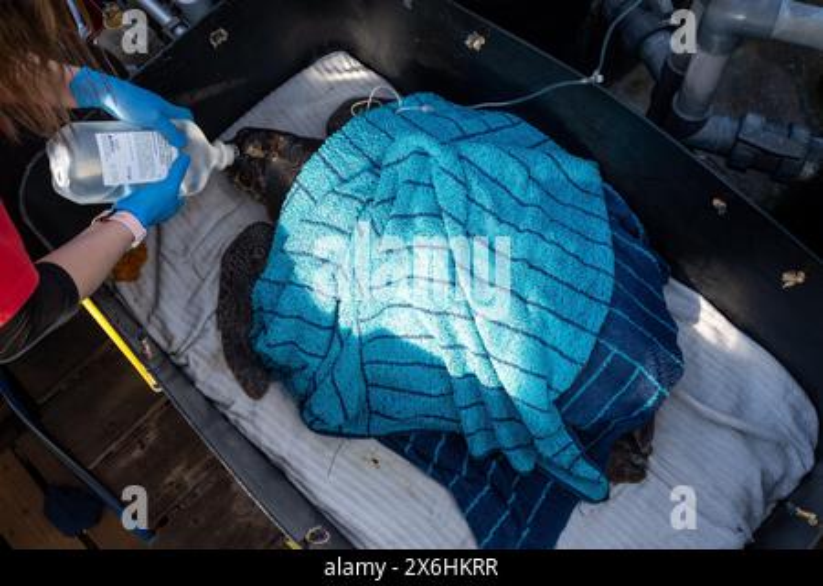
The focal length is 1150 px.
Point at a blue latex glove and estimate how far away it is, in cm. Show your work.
Pixel: (128, 103)
Edge pixels: (74, 79), (185, 136)
Span in pixels = √((185 - 74)² + (136 - 79)²) = 125 px
Actual span ≈ 17.5 cm
Distance from the camera = focal length × actual span / span in pixels = 1150 × 17.5 / 125 = 161.0 cm
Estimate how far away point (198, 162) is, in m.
1.76
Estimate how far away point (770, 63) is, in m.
2.18
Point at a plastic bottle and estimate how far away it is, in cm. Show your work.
Pixel: (127, 160)
Edge pixels: (50, 163), (236, 154)
Span in pixels = √((236 - 50)² + (163 - 154)²) = 186 px
Actual span ≈ 25.7 cm
Distance from the camera = focal length × actual span / span in pixels = 1150 × 25.7 / 186 = 158.9 cm
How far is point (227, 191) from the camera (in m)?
1.85
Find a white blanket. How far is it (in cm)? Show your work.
Pixel: (401, 504)
Edge pixels: (143, 273), (785, 493)
Span in pixels = √((785 - 143)² + (493 - 273)²) = 679 px
Actual span ≈ 98.5 cm
Distance from the camera = focal length × actual span / span in pixels = 1150 × 98.5 / 679 = 166.8 cm
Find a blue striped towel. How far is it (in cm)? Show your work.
Pixel: (445, 286)
Edge pixels: (317, 154), (606, 495)
Span in pixels = √((606 - 317)² + (495 - 154)²) = 447 px
Actual span ≈ 63.6 cm
Distance from the camera = focal length × actual span / span in pixels = 1150 × 63.6 / 447 = 163.6 cm
